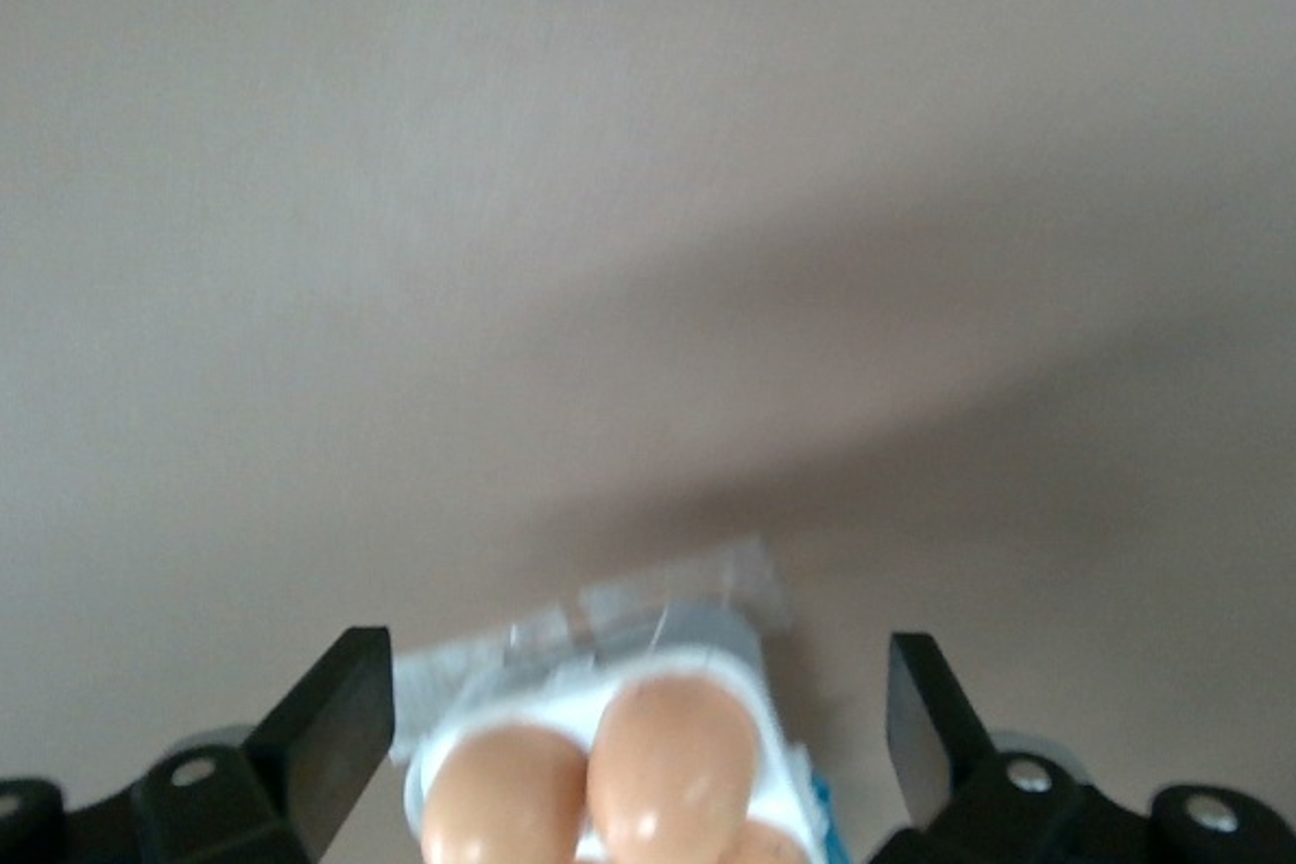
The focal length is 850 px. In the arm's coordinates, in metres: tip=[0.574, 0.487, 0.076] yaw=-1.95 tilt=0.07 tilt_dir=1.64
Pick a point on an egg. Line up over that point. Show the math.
Egg: pixel (670, 775)
Spot straight below the gripper: (678, 517)
Gap right in the image ≈ 0.001 m
Gap up in the image ≈ -0.043 m
Image right, in the arm's axes = (cos(yaw), sin(yaw)) = (cos(-1.95), sin(-1.95)) = (-0.370, -0.929)
Image up, in the arm's axes = (-sin(yaw), cos(yaw)) = (0.929, -0.370)
Move = gap right × image right + gap up × image up = 0.001 × (-0.370, -0.929) + (-0.043) × (0.929, -0.370) = (-0.040, 0.015) m
New position = tip + move = (0.574, 0.487) + (-0.040, 0.015) = (0.534, 0.502) m
Length of the move = √((-0.040)² + 0.015²) = 0.043 m
Lined up to begin with (within 0.02 m)? 0.043 ≥ 0.02, so no
